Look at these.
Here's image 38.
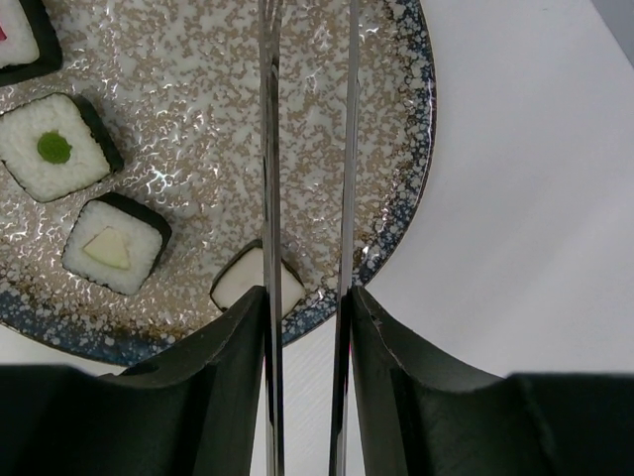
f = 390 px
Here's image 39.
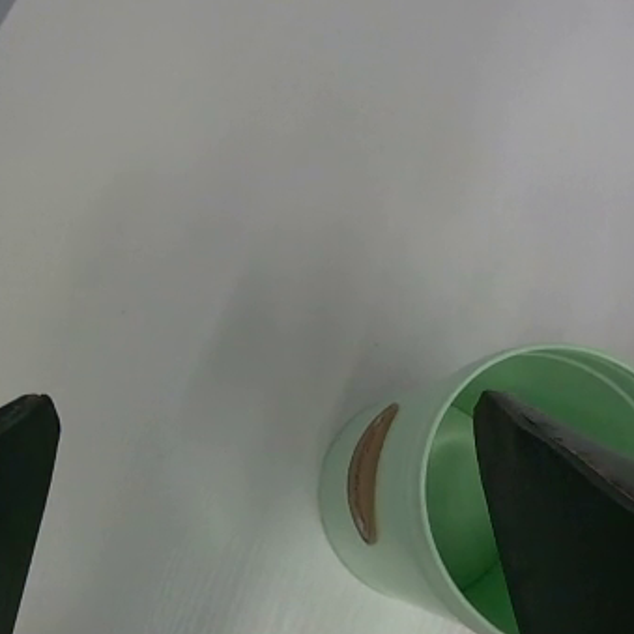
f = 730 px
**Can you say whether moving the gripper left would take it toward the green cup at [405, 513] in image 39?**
No.

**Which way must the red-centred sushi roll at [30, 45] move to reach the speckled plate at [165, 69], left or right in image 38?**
Right.

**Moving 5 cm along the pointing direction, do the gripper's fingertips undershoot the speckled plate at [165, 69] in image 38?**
Yes.

